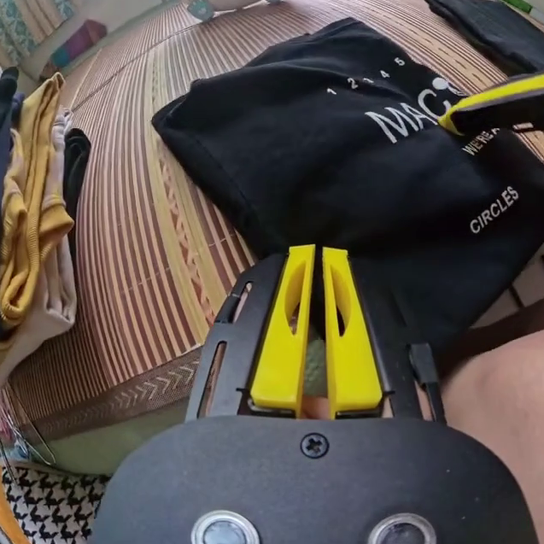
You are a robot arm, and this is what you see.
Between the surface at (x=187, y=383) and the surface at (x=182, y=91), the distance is 365 mm.
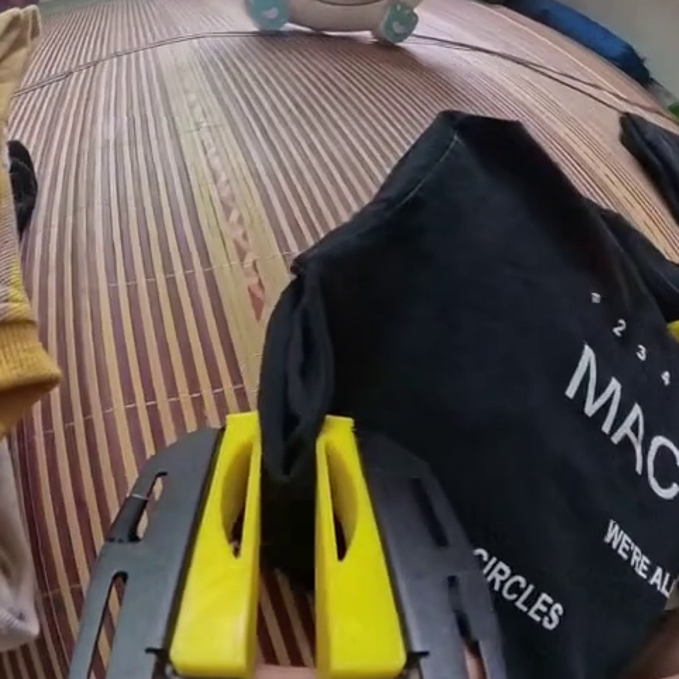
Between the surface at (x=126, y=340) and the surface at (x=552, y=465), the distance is 236 mm.
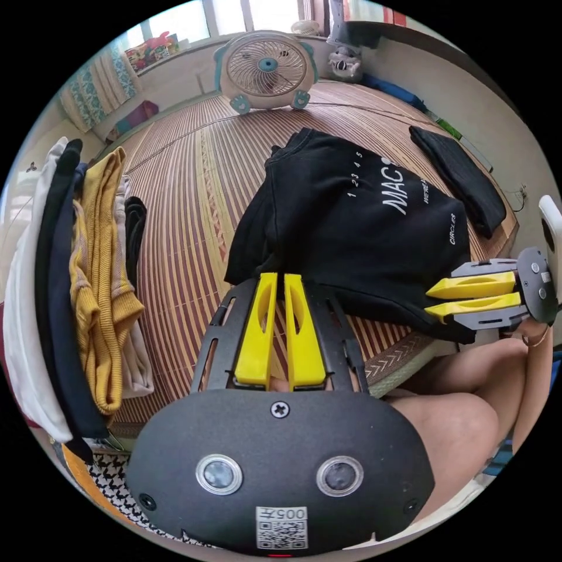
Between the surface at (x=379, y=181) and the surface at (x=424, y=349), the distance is 278 mm.
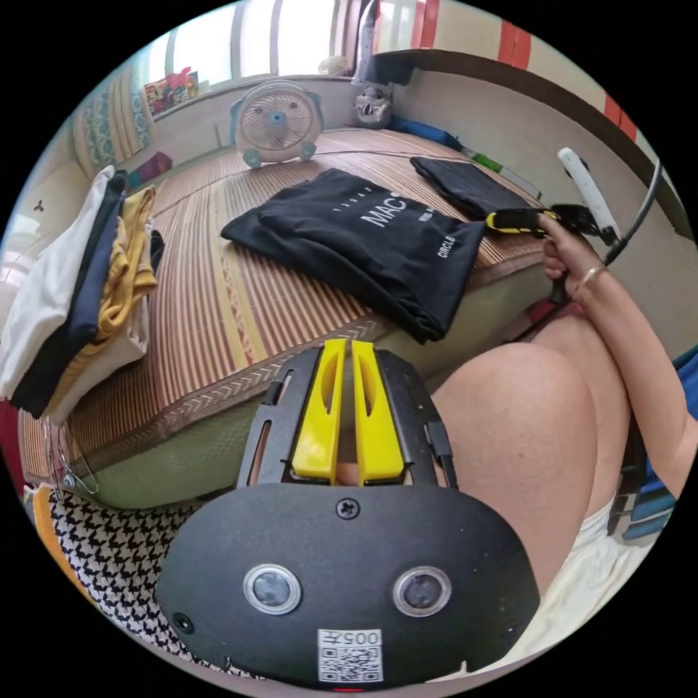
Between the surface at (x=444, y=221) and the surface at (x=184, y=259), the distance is 496 mm.
